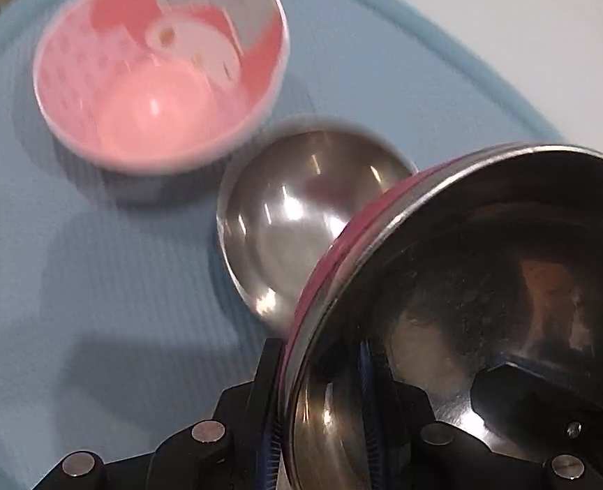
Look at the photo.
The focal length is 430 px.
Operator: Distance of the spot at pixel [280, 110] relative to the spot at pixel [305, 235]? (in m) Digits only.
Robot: 0.096
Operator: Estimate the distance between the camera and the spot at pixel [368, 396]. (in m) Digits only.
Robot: 0.094
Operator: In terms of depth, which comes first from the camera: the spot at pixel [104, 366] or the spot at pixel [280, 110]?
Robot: spot at pixel [104, 366]
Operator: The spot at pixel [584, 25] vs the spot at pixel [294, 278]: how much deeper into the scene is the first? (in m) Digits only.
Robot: 0.253
